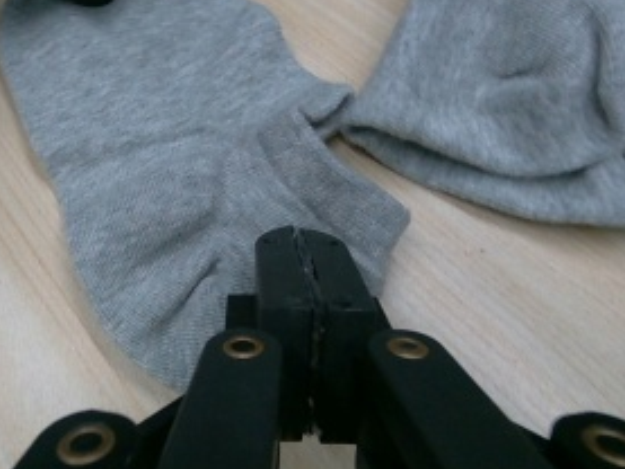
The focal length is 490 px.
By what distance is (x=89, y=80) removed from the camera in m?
0.13

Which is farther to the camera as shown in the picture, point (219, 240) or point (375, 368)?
point (219, 240)

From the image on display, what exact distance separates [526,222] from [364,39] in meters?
0.07

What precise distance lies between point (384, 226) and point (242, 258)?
3.0cm

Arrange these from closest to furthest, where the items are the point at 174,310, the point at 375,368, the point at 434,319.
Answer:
the point at 375,368 → the point at 174,310 → the point at 434,319

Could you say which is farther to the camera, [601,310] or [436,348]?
[601,310]

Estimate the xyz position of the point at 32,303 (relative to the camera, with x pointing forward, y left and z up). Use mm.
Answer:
(111, 67, -17)

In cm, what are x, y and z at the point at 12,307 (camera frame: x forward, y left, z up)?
(11.0, 7.2, -1.8)

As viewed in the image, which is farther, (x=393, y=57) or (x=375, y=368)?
(x=393, y=57)

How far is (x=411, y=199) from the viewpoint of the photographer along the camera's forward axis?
5.14 inches

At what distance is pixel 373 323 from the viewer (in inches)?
2.89

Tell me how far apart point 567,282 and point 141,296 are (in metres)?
0.10

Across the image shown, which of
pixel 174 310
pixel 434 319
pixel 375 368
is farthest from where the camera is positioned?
pixel 434 319

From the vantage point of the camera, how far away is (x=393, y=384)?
0.06 meters

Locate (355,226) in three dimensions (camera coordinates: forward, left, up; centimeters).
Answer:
(10.3, -0.9, 0.2)

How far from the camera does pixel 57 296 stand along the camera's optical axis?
11.1 cm

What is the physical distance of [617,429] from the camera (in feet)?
0.20

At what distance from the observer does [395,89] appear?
12.8 cm

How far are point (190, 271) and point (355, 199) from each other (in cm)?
3.7

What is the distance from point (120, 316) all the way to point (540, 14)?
114 millimetres

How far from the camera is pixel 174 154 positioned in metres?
0.12

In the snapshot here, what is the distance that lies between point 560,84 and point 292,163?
2.56 inches

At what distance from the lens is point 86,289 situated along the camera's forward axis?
0.325ft
